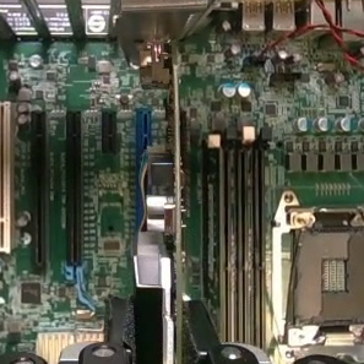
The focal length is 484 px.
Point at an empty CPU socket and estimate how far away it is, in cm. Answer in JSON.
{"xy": [336, 272], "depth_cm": 29.1}
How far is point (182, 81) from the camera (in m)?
0.292
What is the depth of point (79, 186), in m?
0.279
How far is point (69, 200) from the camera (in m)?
0.283
